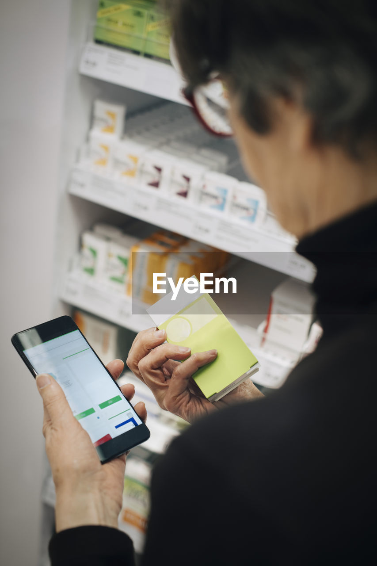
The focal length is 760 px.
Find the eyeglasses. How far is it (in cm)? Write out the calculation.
Position in the image: (207, 101)
Edge pixels: (170, 40), (230, 136)
Size in the image = sqrt((230 - 170)**2 + (136 - 40)**2) = 113 px
True size ~ 11.2 cm
Depth = focal length * true size / size in the image = 760 * 11.2 / 113 = 75.3 cm
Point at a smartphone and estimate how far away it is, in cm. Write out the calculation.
Position in the image: (83, 384)
Edge pixels: (36, 326), (133, 446)
Size in the image = sqrt((133 - 36)**2 + (446 - 326)**2) = 154 px
True size ~ 12.8 cm
Depth = focal length * true size / size in the image = 760 * 12.8 / 154 = 63.2 cm
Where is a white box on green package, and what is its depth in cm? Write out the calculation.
Position in the image: (203, 337)
Edge pixels: (167, 294), (241, 382)
Size in the image = sqrt((241 - 167)**2 + (382 - 294)**2) = 115 px
True size ~ 9.7 cm
Depth = focal length * true size / size in the image = 760 * 9.7 / 115 = 64.1 cm
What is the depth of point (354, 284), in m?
0.450
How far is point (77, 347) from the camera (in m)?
0.652
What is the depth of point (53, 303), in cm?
90.1
